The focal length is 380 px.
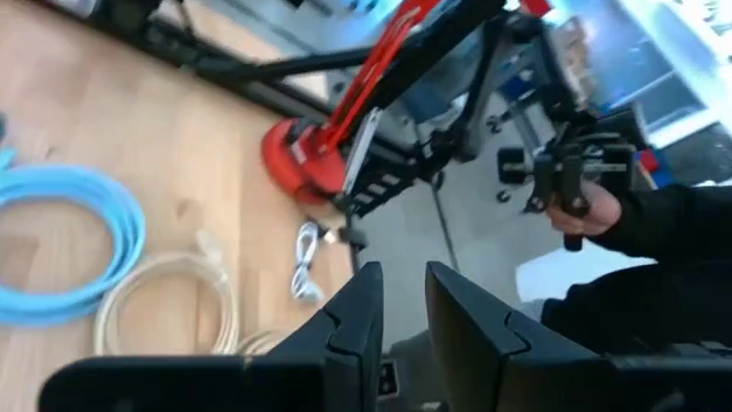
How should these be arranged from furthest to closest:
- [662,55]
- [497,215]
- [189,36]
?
1. [662,55]
2. [497,215]
3. [189,36]

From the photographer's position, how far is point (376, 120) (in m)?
0.679

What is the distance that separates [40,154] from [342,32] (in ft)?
9.963

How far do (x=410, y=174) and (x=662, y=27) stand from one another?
5458mm

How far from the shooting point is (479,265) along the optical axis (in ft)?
9.238

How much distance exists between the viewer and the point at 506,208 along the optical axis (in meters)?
3.766

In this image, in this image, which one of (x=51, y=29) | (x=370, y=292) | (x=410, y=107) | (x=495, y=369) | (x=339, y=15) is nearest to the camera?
(x=495, y=369)

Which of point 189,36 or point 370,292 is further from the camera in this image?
point 189,36

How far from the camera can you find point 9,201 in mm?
330

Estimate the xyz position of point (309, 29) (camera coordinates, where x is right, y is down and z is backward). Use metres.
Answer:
(-0.396, -1.246, -2.672)

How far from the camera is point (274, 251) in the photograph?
50.2cm

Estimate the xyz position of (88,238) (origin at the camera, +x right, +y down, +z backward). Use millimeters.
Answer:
(-264, 31, -357)

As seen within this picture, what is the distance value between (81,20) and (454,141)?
2.099 ft

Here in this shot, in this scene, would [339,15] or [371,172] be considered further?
[339,15]

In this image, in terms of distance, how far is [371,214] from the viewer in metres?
2.206

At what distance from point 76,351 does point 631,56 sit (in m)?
5.983

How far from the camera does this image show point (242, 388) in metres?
0.036

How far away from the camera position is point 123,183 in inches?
15.94

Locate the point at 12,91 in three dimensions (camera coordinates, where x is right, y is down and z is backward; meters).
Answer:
(-0.351, -0.113, -0.374)

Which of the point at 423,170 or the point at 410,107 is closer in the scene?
the point at 423,170

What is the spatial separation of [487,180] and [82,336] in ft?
12.329

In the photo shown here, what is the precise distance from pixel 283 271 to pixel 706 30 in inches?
232.31

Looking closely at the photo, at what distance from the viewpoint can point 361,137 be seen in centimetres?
67.1
